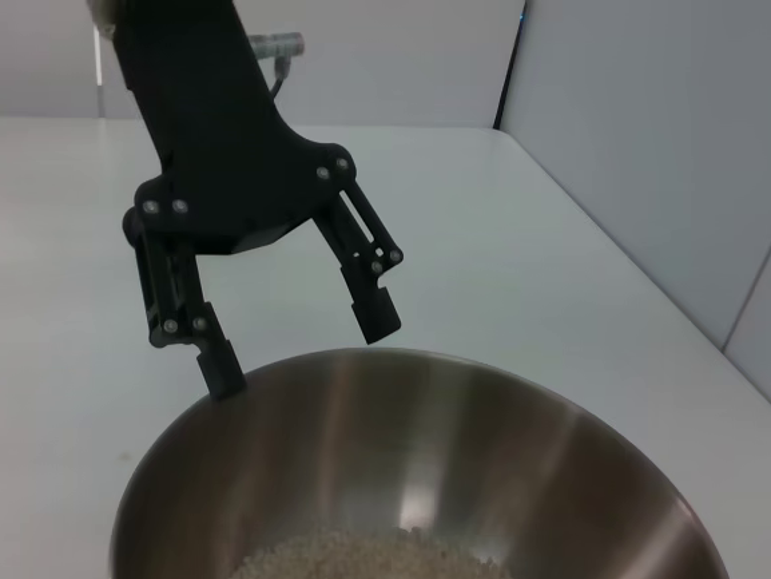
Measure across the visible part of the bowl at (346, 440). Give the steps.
Actual span: about 21.6 cm
Edge pixels: (124, 495), (679, 495)
Span in the image = 679 - 124 = 555 px
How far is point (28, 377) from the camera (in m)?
0.467
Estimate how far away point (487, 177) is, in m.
0.785
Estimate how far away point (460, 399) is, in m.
0.386
